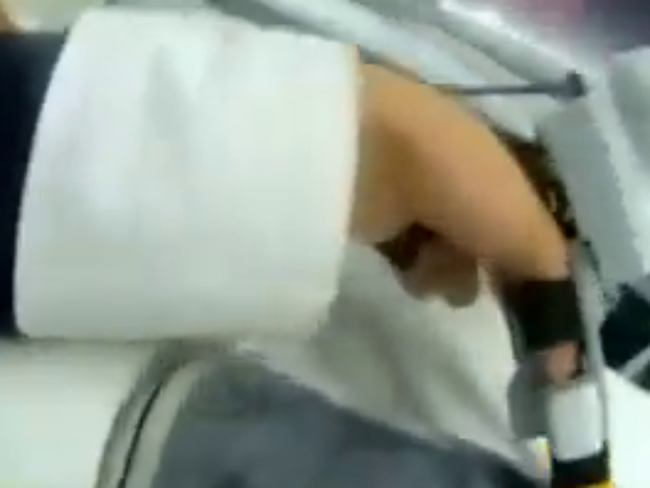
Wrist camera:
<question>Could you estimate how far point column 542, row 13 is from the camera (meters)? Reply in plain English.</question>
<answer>Seen from the camera, point column 542, row 13 lies at a depth of 0.39 m.</answer>
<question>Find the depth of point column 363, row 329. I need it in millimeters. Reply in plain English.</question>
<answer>The distance from the camera to point column 363, row 329 is 270 mm.</answer>
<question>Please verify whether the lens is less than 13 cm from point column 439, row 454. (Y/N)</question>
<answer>N</answer>
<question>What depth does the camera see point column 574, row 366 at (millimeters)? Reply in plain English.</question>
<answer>The z-distance from the camera to point column 574, row 366 is 178 mm.</answer>
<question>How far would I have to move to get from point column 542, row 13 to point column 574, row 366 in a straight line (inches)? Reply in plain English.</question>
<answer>distance from point column 542, row 13 to point column 574, row 366 is roughly 13 in</answer>
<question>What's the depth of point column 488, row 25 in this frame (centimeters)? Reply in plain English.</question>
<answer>Seen from the camera, point column 488, row 25 lies at a depth of 45 cm.</answer>
